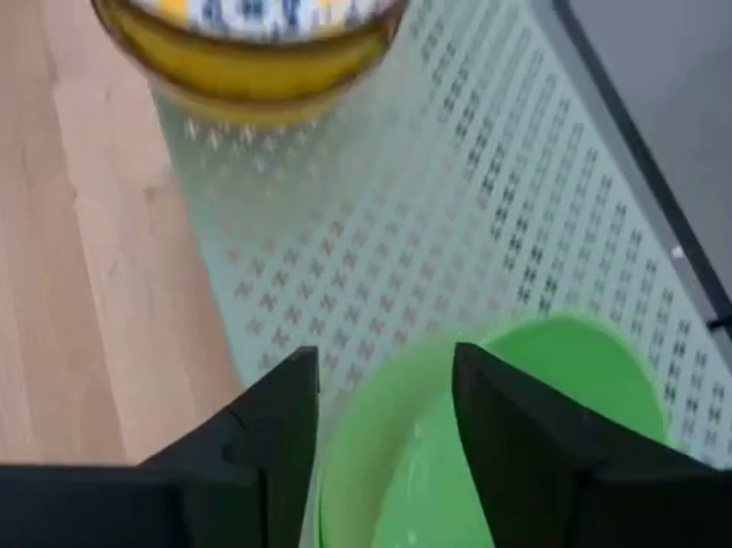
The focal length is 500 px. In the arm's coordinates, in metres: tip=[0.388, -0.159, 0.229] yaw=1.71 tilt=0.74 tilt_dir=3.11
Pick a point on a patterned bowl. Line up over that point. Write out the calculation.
Patterned bowl: pixel (250, 60)
Spot straight below the gripper: (295, 435)
Error right in the picture ≈ -0.035 m
Error up in the picture ≈ 0.097 m
Picture right, in the arm's axes = (cos(yaw), sin(yaw)) = (cos(1.71), sin(1.71)) = (-0.139, 0.990)
Picture up, in the arm's axes = (-sin(yaw), cos(yaw)) = (-0.990, -0.139)
Move = error right × picture right + error up × picture up = -0.035 × (-0.139, 0.990) + 0.097 × (-0.990, -0.139) = (-0.091, -0.048) m
Target = tip + move = (0.388, -0.159) + (-0.091, -0.048) = (0.297, -0.207) m
Length of the move = √((-0.091)² + (-0.048)²) = 0.103 m
Lined up before moving (within 0.02 m)? 0.103 ≥ 0.02, so no
